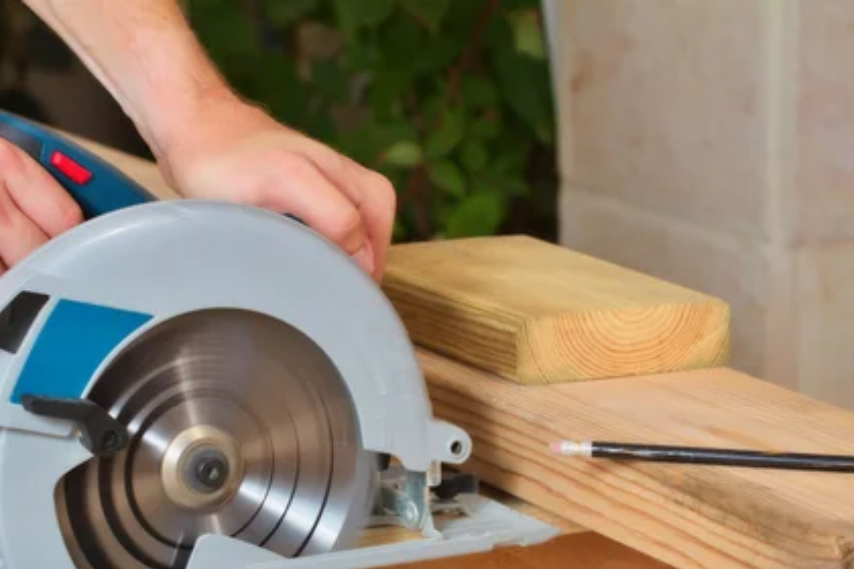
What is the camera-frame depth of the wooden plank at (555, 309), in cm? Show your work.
Edges: (388, 257), (725, 359)
Actual span across the view ~ 18.2 cm
Span in the image = sqrt((725 - 388)**2 + (359 - 257)**2) = 352 px
Focal length ~ 3700 px
Depth = focal length * actual span / span in the image = 3700 * 18.2 / 352 = 191.3 cm
